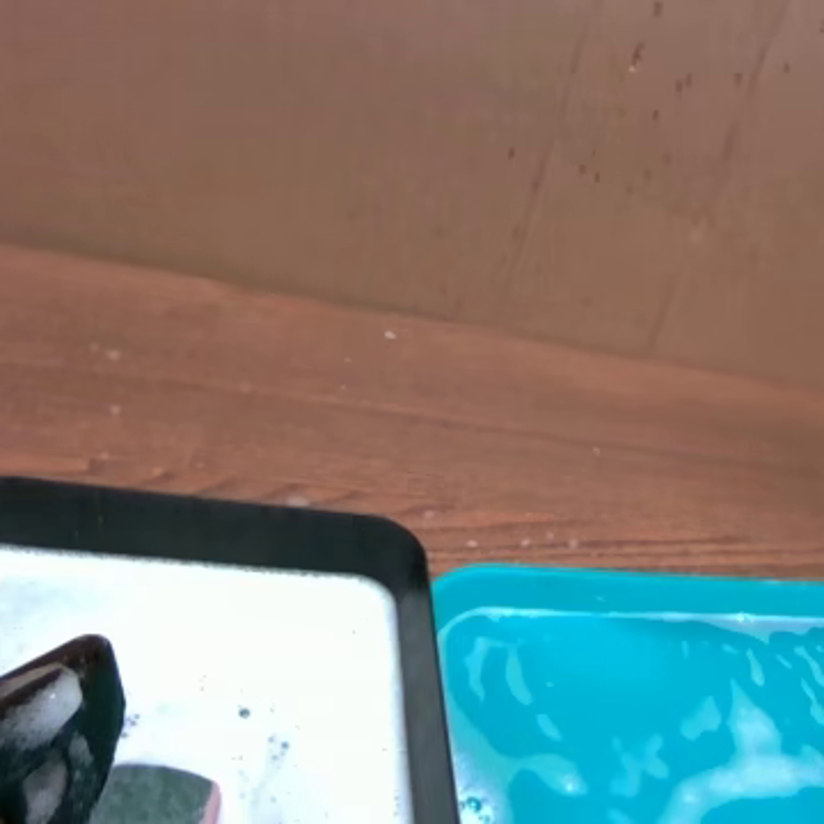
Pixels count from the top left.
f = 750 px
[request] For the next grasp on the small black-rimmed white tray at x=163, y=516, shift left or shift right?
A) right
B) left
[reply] B
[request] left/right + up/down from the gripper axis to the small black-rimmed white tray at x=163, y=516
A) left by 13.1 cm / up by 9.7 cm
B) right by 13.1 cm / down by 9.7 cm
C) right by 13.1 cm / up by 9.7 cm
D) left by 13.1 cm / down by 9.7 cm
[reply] D
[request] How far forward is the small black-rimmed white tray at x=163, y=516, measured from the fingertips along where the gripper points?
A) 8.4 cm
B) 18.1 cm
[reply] B
